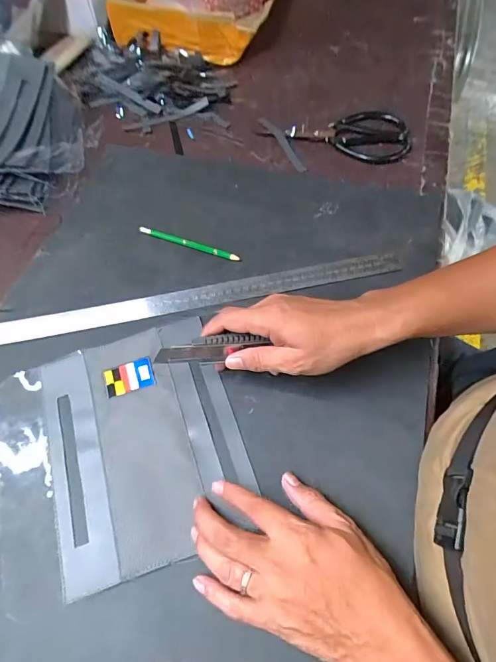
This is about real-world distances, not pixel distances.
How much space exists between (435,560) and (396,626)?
6.6 cm

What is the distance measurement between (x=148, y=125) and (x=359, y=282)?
1.431 feet

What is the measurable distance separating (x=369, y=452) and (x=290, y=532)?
11.8cm

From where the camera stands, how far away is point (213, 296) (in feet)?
1.496

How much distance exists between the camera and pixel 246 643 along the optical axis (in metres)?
0.301

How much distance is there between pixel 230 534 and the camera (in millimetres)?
302

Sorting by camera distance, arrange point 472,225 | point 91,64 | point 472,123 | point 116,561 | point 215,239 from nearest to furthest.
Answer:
1. point 116,561
2. point 215,239
3. point 91,64
4. point 472,225
5. point 472,123

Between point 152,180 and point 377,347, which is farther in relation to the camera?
point 152,180

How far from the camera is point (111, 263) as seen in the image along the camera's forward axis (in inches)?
19.55

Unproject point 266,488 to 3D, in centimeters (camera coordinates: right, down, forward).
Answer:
(1.6, 14.0, 35.2)

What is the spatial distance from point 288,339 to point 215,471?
5.39 inches

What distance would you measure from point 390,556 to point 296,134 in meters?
0.545

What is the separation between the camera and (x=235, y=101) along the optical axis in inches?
25.49

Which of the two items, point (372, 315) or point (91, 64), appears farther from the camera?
point (91, 64)

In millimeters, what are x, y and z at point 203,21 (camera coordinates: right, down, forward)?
(-73, -512, 657)

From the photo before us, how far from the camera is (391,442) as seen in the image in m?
0.371

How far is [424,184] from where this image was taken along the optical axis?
0.546 meters

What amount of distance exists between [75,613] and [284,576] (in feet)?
0.563

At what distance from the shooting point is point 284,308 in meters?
0.343

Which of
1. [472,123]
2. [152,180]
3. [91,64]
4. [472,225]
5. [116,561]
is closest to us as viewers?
[116,561]

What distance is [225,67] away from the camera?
0.707 meters

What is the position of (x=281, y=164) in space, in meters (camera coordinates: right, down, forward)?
(0.048, -0.240, 0.572)

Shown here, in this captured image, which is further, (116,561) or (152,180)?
(152,180)
